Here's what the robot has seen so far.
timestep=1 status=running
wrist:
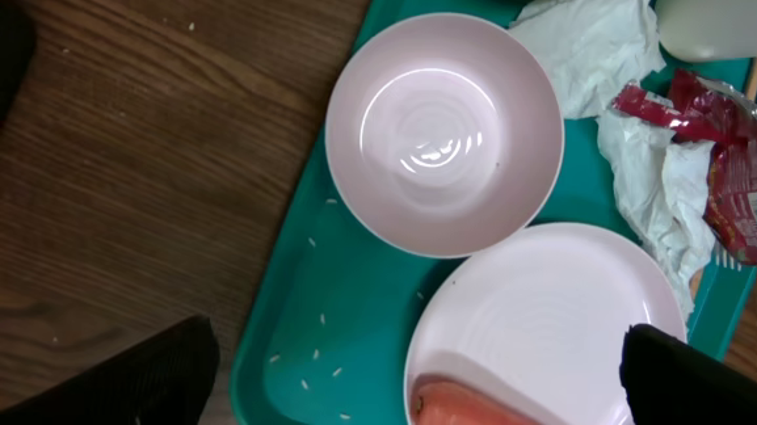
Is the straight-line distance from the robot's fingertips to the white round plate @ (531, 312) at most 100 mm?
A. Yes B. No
B.
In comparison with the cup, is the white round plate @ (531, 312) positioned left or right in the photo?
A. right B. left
B.
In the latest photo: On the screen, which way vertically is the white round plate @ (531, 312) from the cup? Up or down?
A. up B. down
B.
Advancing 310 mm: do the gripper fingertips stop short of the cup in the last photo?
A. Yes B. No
B.
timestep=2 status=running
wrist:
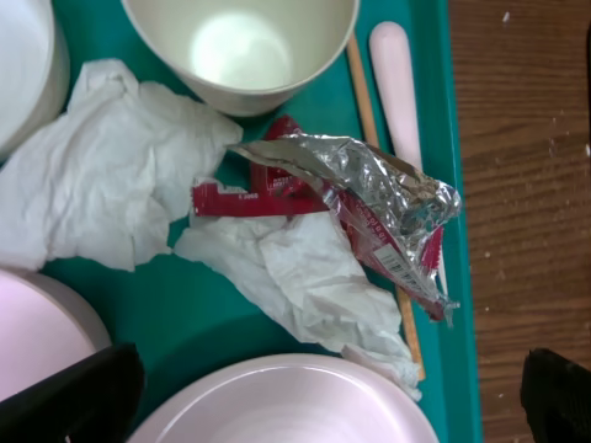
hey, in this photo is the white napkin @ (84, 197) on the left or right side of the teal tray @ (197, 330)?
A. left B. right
A.
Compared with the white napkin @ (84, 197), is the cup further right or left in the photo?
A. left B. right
B.
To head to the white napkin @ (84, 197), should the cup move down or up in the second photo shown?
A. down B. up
A.
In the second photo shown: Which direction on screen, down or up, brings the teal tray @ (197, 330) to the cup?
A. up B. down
A.
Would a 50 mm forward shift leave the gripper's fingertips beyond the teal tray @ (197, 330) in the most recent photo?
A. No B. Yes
A.
